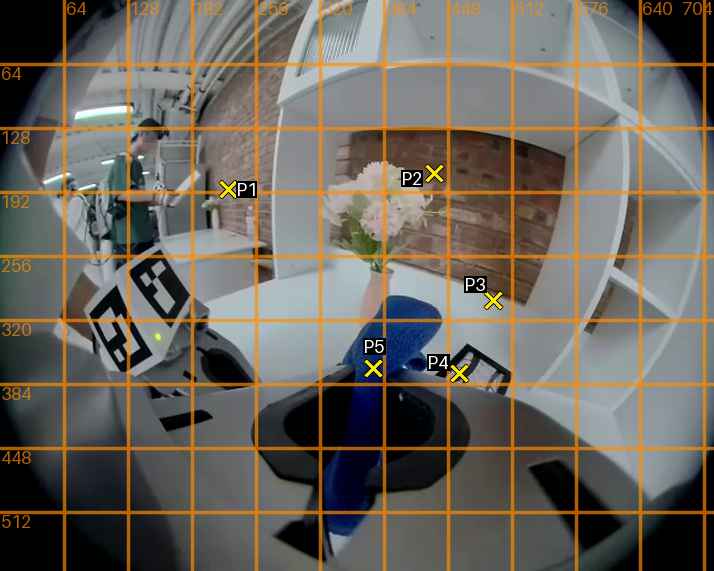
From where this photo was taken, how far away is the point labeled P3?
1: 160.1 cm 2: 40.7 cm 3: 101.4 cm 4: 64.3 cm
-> 2
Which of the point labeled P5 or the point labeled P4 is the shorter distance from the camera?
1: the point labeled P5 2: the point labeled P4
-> 1
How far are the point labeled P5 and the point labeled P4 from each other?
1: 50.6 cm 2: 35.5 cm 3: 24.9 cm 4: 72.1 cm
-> 3
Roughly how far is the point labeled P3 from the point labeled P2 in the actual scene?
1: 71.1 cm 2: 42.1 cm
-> 2
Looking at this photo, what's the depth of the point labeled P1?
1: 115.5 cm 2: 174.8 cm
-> 1
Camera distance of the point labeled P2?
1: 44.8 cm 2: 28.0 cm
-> 1
